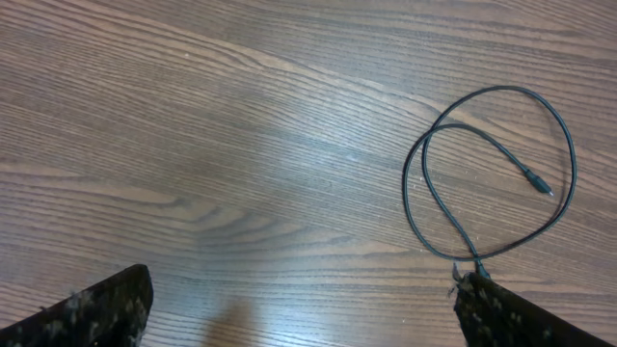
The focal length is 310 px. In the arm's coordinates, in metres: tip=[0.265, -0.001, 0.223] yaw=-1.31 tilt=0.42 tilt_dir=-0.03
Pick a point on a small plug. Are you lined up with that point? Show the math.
Small plug: pixel (534, 178)
Where the gripper would land: (280, 193)
Gap right in the picture: about 0.286 m
Gap up in the picture: about 0.017 m
Picture right, in the arm's axes = (cos(yaw), sin(yaw)) = (cos(-1.31), sin(-1.31)) = (0.258, -0.966)
Picture up, in the arm's axes = (-sin(yaw), cos(yaw)) = (0.966, 0.258)
Move = gap right * picture right + gap up * picture up = 0.286 * (0.258, -0.966) + 0.017 * (0.966, 0.258) = (0.090, -0.272) m
Target = tip + move = (0.265, -0.001) + (0.090, -0.272) = (0.355, -0.273) m
Distance to move = sqrt(0.090^2 + (-0.272)^2) = 0.287 m
Lined up (within 0.02 m)? 0.287 >= 0.02, so no
